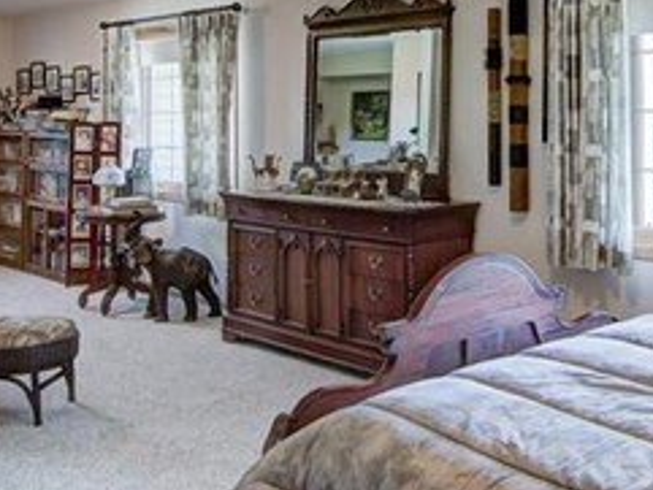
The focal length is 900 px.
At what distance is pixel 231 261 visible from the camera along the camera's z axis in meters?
5.89

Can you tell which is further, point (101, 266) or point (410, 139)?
point (101, 266)

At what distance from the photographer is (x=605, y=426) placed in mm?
2067

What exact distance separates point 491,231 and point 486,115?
2.08 ft

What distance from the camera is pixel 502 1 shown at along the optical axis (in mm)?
4628

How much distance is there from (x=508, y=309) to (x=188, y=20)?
13.7 ft

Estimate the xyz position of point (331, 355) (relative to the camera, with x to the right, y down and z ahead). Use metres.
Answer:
(0.06, 0.59, 5.12)

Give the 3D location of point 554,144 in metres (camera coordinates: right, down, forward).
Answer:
(1.12, -0.49, 4.29)

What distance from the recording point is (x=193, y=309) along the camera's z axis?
6.53 m

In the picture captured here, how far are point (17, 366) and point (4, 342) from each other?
0.13 meters

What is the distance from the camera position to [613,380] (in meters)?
2.39

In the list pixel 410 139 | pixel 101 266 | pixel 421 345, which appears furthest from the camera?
pixel 101 266

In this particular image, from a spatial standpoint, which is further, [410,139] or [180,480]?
[410,139]

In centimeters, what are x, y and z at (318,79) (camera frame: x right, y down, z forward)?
(-4, -108, 586)

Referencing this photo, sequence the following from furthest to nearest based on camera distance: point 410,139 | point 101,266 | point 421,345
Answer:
1. point 101,266
2. point 410,139
3. point 421,345

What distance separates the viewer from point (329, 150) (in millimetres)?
5815

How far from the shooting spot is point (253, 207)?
5.67 metres

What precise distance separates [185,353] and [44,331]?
1230 millimetres

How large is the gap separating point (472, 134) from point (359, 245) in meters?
0.87

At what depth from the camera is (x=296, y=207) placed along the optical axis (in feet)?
17.4

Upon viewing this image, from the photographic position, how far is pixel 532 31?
4.47m

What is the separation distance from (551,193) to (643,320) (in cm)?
147

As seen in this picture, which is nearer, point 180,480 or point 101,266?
point 180,480
